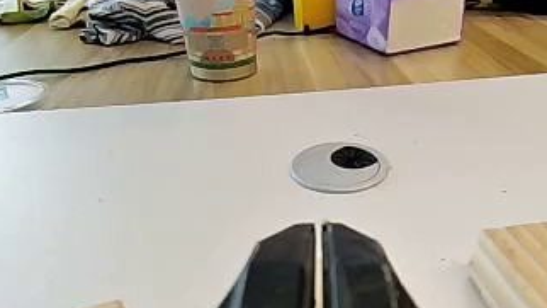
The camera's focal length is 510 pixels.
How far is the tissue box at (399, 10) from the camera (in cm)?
54.2
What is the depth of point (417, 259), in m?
0.223
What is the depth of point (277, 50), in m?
0.542
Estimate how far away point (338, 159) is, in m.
0.297
